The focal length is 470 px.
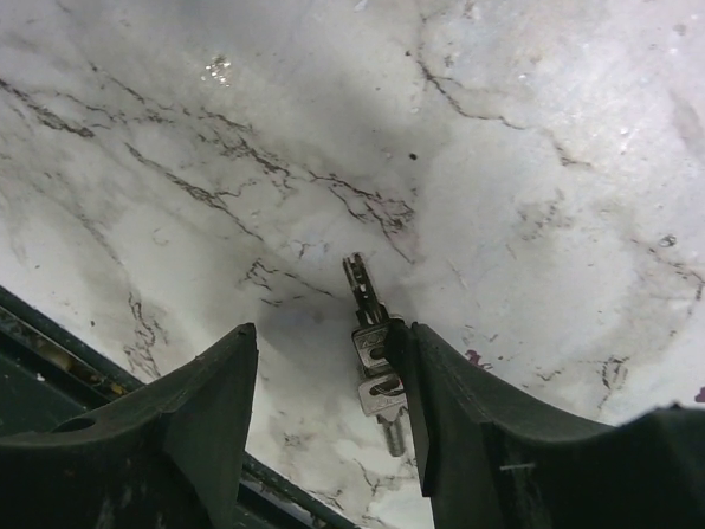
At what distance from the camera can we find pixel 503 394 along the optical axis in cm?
8.6

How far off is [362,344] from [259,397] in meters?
0.048

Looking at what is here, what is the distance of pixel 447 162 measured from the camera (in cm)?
12.9

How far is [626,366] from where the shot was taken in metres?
0.151

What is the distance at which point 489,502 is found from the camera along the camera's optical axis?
6.1 cm

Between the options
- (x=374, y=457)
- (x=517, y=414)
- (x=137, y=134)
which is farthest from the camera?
(x=374, y=457)

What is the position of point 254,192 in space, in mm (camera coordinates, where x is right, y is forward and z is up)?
(-29, 138, 21)

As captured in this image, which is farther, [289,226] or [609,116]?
[289,226]

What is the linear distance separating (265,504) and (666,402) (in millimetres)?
164

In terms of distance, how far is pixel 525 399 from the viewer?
0.085 meters

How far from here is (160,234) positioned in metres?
0.147

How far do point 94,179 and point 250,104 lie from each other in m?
0.056

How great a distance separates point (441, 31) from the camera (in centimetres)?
11.6

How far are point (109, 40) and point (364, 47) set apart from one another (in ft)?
0.226

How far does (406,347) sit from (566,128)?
0.076 m

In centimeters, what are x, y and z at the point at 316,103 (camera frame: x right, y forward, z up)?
(-1.0, 12.6, 4.3)

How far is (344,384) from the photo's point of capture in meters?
0.165

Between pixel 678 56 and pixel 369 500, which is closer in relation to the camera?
pixel 678 56

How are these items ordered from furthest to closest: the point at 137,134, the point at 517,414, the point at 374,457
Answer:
the point at 374,457, the point at 137,134, the point at 517,414

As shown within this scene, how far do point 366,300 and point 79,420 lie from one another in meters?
0.090

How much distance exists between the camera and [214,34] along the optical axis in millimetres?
121

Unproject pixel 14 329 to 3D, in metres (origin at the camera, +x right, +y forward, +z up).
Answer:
(-0.130, 0.175, -0.025)
